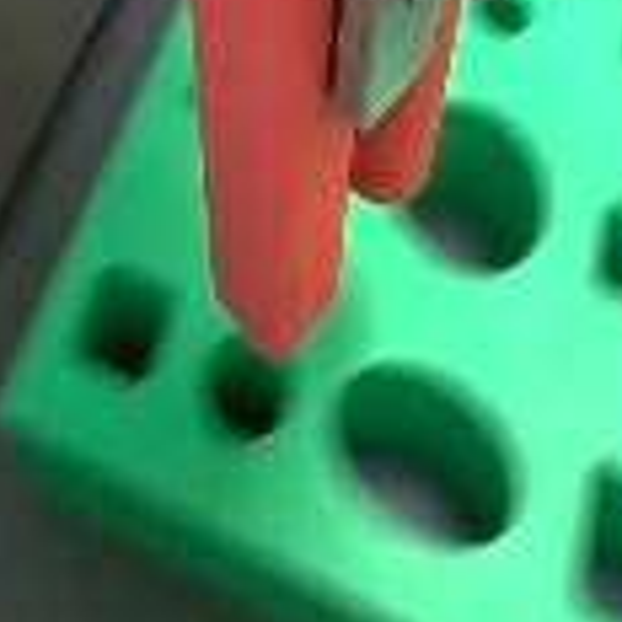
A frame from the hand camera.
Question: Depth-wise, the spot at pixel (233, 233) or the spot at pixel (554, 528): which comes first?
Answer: Going with the spot at pixel (233, 233).

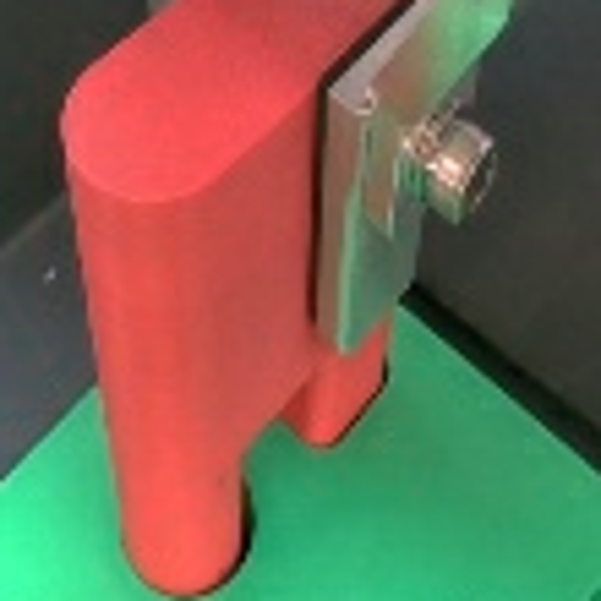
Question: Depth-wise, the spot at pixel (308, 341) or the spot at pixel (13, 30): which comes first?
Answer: Going with the spot at pixel (308, 341).

